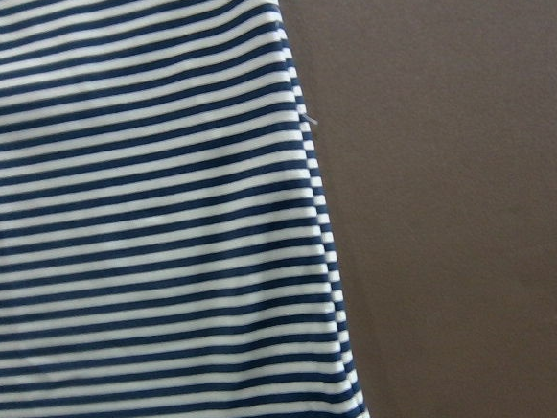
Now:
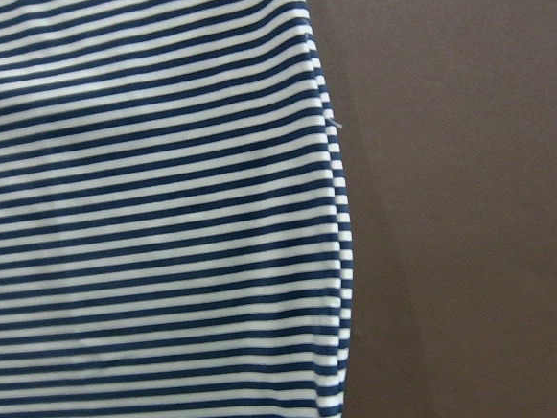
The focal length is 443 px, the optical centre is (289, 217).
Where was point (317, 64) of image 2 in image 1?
[289, 55]
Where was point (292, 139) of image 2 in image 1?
[261, 135]
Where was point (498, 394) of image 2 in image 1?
[483, 416]
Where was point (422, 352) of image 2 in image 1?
[401, 370]
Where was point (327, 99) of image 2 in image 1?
[300, 93]
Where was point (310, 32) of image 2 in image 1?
[280, 19]
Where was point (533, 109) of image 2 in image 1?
[520, 105]
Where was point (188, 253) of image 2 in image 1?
[144, 263]
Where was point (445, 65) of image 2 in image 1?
[425, 57]
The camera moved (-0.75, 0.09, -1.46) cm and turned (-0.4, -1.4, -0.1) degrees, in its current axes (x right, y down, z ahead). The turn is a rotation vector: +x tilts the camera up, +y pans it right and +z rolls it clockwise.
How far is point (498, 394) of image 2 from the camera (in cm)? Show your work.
Match in image 1: (483, 416)
Lens distortion: small
Corrected for the turn = (483, 416) rotated by (0.4, 1.4, 0.1) degrees = (495, 415)
Parallax in y = 415 − 394 = 21 px
Pixels from centre = 415 − 217 = 198 px
Depth = (focal length × move down − pixels from centre × move ahead) / parallax = (443 × 0.09 − 198 × (-1.46)) / 21 = (39.87 − (-289.08)) / 21 = 328.95 / 21 = 15.7 cm
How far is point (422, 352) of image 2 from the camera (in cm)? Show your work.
Match in image 1: (401, 370)
Lens distortion: small
Corrected for the turn = (401, 370) rotated by (0.4, 1.4, 0.1) degrees = (412, 368)
Parallax in y = 368 − 352 = 16 px
Pixels from centre = 368 − 217 = 151 px
Depth = (focal length × move down − pixels from centre × move ahead) / parallax = (443 × 0.09 − 151 × (-1.46)) / 16 = (39.87 − (-220.46)) / 16 = 260.33 / 16 = 16.3 cm
